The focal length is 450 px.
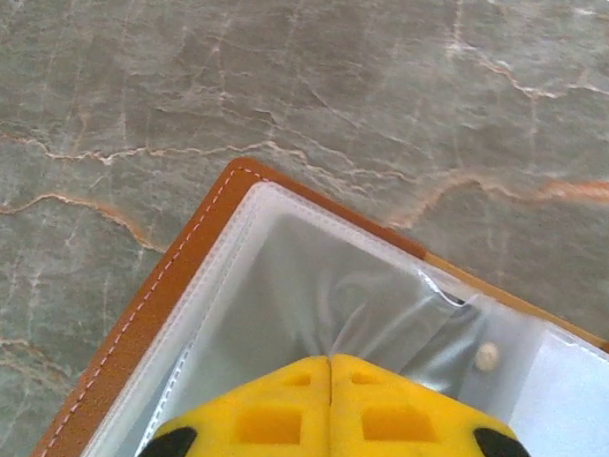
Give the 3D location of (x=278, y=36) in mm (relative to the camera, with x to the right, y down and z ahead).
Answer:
(-8, -61, 140)

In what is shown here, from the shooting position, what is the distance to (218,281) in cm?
11.8

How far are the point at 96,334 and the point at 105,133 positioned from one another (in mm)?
60

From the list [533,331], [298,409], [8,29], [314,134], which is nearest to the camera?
[298,409]

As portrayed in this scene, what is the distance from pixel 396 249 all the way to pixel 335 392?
0.05 m

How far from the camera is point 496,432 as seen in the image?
0.06 meters

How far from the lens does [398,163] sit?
122 millimetres

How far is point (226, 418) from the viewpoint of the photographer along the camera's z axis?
2.72 inches

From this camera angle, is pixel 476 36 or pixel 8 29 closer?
pixel 476 36

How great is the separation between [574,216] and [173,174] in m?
0.11

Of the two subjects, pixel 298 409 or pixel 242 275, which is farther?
pixel 242 275

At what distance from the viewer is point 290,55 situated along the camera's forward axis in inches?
5.40

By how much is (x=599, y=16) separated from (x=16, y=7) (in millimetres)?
192

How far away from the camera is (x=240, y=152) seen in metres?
0.13

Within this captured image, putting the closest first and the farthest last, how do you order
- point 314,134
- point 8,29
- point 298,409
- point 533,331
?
point 298,409
point 533,331
point 314,134
point 8,29

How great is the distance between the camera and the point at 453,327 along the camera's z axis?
0.11 m

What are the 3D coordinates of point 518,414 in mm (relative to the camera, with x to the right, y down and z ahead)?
(47, 41, 98)

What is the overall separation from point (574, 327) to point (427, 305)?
0.114 ft

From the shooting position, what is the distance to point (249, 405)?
0.07m

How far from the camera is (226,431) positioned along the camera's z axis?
0.217ft

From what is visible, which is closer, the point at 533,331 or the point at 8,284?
the point at 533,331

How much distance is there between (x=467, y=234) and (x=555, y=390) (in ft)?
0.13

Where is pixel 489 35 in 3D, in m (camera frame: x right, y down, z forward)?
(0.055, -0.058, 0.128)
